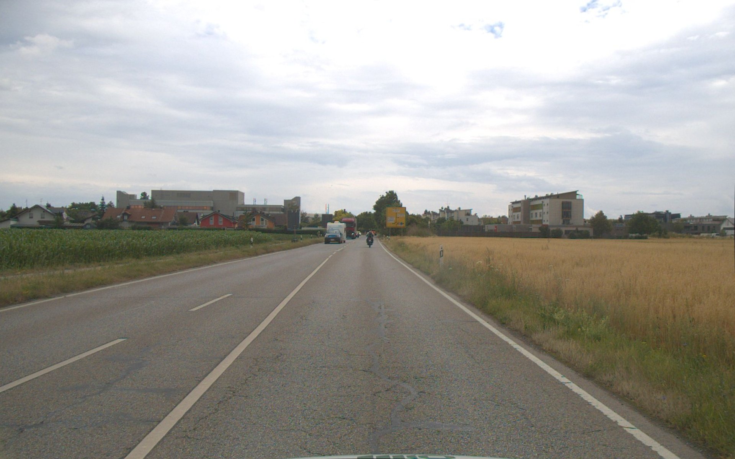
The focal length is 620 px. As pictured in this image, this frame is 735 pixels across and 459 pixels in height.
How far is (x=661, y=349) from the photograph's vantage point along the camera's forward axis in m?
7.11

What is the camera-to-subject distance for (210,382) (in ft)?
20.3

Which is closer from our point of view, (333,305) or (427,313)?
(427,313)

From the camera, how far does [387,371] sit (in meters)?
6.89

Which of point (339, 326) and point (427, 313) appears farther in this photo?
point (427, 313)

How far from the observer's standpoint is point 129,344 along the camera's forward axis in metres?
8.34

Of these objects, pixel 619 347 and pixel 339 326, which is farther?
pixel 339 326

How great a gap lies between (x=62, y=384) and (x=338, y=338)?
12.4 ft

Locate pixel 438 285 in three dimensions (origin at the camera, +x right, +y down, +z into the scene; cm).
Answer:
(198, 171, 1868)

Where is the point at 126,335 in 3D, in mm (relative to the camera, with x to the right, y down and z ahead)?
(-3552, 1507, 8884)

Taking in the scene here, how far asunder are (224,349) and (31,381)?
2279 millimetres

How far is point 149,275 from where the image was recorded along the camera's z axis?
20134 millimetres

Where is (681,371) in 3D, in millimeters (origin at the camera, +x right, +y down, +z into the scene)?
(2965, 1334, 5937)

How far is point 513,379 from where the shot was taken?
21.7 ft

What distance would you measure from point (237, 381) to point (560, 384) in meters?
3.34

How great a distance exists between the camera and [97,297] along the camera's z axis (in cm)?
1423

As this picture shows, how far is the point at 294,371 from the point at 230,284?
447 inches

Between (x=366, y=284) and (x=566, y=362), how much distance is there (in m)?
10.9

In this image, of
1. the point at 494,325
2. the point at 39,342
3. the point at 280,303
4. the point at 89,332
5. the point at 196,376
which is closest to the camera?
the point at 196,376

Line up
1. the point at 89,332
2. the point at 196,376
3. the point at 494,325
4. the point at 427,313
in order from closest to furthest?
the point at 196,376, the point at 89,332, the point at 494,325, the point at 427,313

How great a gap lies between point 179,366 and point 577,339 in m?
5.22

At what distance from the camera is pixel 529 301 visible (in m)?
11.3

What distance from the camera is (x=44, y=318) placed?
430 inches
